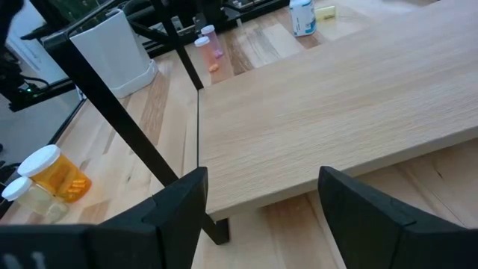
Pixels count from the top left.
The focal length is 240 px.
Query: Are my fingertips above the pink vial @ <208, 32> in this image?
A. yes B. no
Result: B. no
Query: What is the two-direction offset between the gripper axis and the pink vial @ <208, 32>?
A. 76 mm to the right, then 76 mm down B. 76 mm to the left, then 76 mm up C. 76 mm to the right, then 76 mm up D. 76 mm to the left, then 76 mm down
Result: B. 76 mm to the left, then 76 mm up
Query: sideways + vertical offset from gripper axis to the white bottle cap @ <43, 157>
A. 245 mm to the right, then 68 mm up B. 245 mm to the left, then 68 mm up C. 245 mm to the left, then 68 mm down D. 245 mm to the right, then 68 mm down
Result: C. 245 mm to the left, then 68 mm down
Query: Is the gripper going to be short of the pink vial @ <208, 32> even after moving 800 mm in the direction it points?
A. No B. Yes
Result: A. No
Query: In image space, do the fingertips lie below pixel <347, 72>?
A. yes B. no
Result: A. yes
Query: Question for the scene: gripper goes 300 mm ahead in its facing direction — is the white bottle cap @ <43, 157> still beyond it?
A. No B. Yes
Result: A. No
